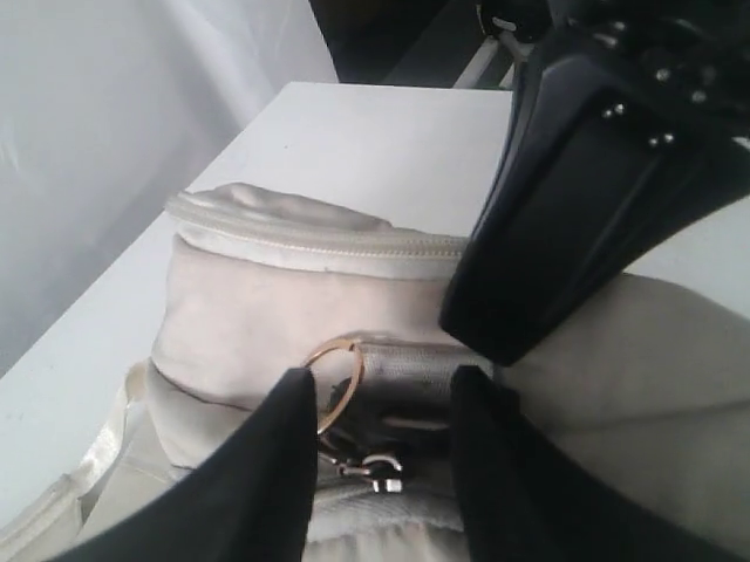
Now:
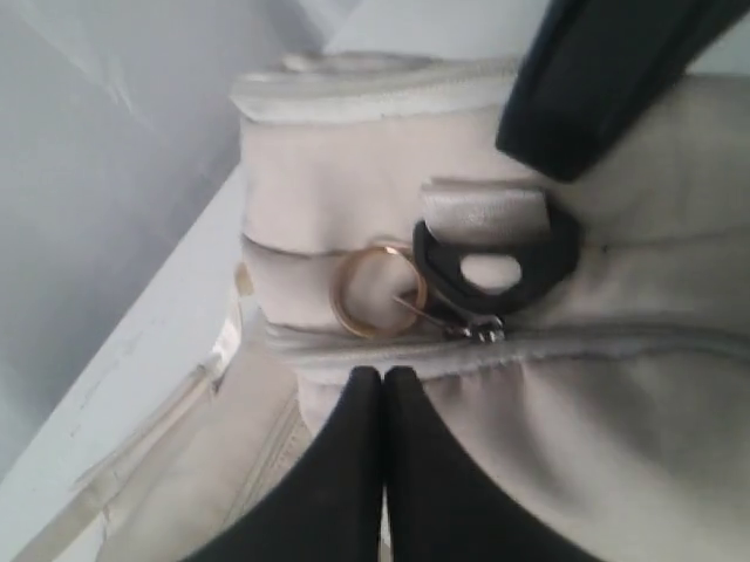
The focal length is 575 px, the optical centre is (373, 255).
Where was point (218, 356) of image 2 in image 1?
[89, 466]
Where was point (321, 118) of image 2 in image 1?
[261, 259]
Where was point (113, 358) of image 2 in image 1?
out of view
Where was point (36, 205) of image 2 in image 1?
out of view
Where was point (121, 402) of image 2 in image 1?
out of view
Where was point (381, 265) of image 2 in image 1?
hidden
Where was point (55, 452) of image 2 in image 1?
out of view
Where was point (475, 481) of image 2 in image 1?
on the gripper
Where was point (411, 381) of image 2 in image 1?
on the gripper
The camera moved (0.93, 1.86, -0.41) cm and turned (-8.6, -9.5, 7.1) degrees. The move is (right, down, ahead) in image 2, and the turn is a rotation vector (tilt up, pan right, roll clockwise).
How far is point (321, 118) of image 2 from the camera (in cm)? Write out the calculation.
Match in image 1: (261, 259)
Lens distortion: small
Without the rotation = (261, 259) rotated by (8.6, 9.5, -7.1) degrees = (353, 181)
Disparity in y = 181 - 118 = 63 px
Pixels from centre = 181 - 255 = -74 px
Depth = (focal length × move down - pixels from centre × move ahead) / disparity = (575 × 1.86 - (-74) × (-0.41)) / 63 = (1069.5 - 30.34) / 63 = 1039.16 / 63 = 16.5 cm
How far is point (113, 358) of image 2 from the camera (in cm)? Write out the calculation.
Match in image 1: out of view, so can't triangulate
Estimated depth ≈ 46.4 cm
